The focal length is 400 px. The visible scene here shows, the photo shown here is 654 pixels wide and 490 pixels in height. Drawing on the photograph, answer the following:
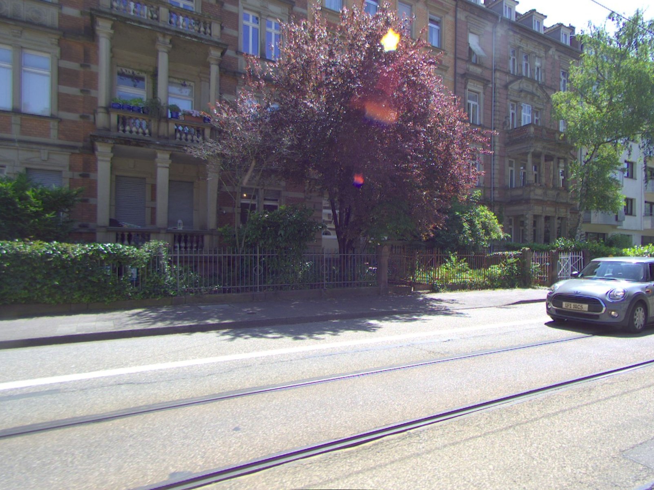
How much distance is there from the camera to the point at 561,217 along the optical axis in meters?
25.3

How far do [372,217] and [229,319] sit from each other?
6286mm

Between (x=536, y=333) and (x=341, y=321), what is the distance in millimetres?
3833

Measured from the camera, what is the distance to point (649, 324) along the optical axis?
330 inches

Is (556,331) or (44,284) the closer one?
(556,331)

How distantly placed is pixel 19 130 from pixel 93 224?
4180mm

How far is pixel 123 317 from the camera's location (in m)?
8.60

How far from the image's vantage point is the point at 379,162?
10128 millimetres

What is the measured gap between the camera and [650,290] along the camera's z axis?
799 cm

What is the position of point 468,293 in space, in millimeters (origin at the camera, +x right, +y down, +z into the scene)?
(4778, 1577, 13481)

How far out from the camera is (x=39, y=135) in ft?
45.2

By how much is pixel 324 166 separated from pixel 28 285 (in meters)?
7.40

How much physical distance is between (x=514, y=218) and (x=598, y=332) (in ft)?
64.0

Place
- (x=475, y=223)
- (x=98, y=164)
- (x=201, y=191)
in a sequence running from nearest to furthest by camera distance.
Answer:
(x=98, y=164) → (x=201, y=191) → (x=475, y=223)

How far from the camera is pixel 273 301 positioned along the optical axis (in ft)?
36.3

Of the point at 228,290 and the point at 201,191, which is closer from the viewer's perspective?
the point at 228,290

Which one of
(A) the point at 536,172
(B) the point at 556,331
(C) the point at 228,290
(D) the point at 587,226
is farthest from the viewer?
(D) the point at 587,226

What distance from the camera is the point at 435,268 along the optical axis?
1440 centimetres

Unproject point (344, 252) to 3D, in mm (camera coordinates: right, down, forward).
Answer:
(629, 269, 14270)

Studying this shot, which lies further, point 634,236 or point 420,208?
point 634,236

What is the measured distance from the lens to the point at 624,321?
8044 millimetres

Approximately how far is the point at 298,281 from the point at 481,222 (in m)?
10.9

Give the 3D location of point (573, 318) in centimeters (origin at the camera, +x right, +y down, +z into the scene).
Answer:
(555, 159, 891)
